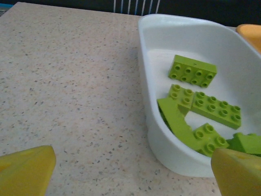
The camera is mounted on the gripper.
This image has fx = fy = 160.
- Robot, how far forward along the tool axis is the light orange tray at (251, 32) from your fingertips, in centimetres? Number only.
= 24
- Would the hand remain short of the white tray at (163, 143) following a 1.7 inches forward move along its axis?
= Nope
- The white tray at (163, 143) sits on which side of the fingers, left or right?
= right
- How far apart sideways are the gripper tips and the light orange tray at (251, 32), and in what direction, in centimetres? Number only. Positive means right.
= +21
